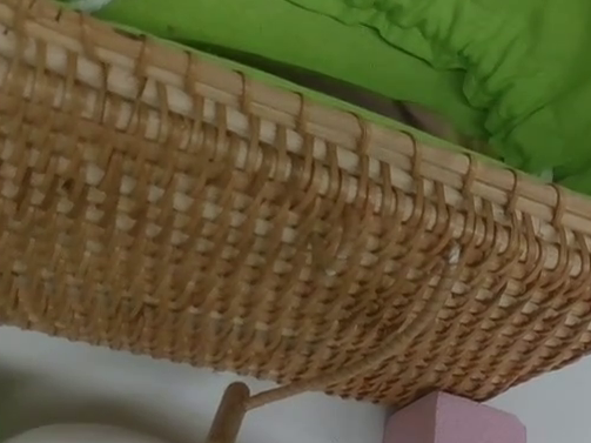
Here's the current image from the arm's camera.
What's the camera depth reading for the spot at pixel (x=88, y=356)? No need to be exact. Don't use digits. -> thirty-three centimetres
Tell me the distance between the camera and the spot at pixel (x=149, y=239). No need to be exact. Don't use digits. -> twenty-seven centimetres
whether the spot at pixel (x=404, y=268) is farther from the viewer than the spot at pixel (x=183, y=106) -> yes
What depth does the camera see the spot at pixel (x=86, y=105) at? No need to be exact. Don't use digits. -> twenty-three centimetres
